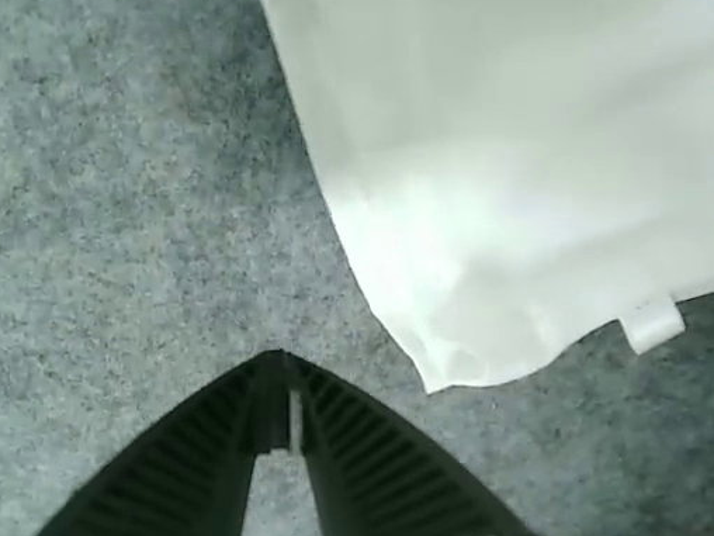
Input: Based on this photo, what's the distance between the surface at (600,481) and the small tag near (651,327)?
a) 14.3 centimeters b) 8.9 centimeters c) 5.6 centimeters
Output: c) 5.6 centimeters
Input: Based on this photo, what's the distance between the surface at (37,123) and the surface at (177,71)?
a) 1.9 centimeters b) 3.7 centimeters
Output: b) 3.7 centimeters
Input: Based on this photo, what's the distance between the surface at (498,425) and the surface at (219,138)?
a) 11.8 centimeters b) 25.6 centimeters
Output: a) 11.8 centimeters
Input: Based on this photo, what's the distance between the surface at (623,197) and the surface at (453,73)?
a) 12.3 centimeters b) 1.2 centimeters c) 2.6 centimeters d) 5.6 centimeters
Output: d) 5.6 centimeters
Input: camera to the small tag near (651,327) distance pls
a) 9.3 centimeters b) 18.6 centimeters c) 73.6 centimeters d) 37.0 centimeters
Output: b) 18.6 centimeters
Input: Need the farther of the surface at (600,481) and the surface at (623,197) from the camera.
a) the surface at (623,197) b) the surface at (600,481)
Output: b) the surface at (600,481)
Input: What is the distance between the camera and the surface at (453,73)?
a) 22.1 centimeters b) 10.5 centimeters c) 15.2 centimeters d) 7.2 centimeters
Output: c) 15.2 centimeters
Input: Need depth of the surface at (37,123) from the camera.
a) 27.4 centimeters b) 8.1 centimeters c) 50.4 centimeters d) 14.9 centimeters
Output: d) 14.9 centimeters
